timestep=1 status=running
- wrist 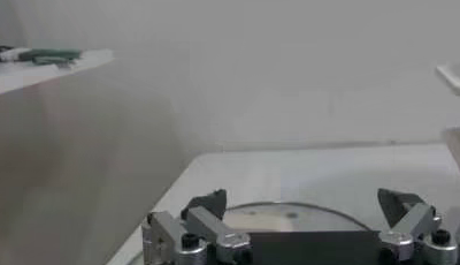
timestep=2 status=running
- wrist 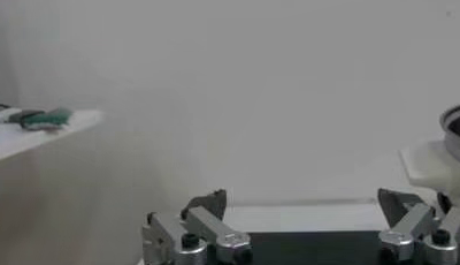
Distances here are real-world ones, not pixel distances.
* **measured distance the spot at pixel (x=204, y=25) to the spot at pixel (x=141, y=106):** 0.193 m
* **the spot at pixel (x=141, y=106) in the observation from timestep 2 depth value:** 0.730 m
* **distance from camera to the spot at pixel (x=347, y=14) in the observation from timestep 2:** 0.595 m
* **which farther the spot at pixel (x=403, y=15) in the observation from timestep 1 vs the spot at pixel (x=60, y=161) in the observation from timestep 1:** the spot at pixel (x=60, y=161) in the observation from timestep 1
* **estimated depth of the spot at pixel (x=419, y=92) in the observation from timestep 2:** 0.599 m
